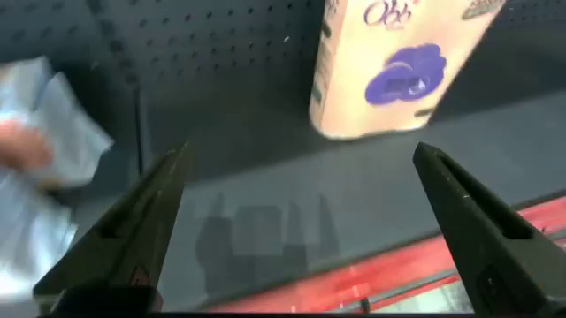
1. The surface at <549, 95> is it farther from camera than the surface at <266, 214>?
Yes.
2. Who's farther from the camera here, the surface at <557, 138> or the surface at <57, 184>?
The surface at <557, 138>.
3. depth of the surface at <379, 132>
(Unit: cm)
36.6 cm.
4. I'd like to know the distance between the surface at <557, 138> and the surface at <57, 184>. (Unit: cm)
61.8 cm.
